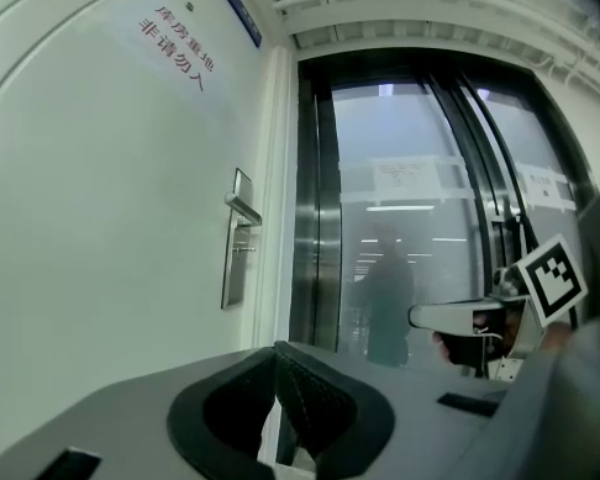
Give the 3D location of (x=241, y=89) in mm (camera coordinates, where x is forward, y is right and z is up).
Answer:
(441, -152, 438)

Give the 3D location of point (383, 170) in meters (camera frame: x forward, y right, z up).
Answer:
(0.862, 0.406, 0.335)

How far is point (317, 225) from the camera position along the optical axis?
862 mm

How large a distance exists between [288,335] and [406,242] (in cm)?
62.9

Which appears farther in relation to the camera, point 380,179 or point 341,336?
point 380,179

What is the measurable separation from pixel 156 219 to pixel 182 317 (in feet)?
0.552

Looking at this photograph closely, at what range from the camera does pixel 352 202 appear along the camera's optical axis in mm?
870

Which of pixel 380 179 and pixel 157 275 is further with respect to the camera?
pixel 380 179

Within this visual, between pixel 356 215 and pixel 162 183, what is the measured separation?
776 millimetres

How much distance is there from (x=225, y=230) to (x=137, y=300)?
23.0 centimetres

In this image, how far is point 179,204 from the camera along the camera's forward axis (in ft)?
0.873

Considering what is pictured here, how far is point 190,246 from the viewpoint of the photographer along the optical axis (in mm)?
288

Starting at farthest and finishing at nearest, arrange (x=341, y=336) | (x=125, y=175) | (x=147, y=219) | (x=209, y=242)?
1. (x=341, y=336)
2. (x=209, y=242)
3. (x=147, y=219)
4. (x=125, y=175)

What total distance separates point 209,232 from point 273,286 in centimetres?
24.2

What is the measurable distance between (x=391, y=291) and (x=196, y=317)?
743 mm

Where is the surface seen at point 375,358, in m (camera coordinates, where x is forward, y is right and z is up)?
(0.696, 0.341, -0.499)

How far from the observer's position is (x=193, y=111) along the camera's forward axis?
0.930ft

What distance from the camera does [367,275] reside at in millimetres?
785

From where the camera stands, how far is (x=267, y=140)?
541 millimetres

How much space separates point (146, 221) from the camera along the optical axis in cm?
20.7

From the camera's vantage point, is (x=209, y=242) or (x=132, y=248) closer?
(x=132, y=248)

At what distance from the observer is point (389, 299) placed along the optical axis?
742mm

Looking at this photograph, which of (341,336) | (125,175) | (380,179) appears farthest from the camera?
(380,179)
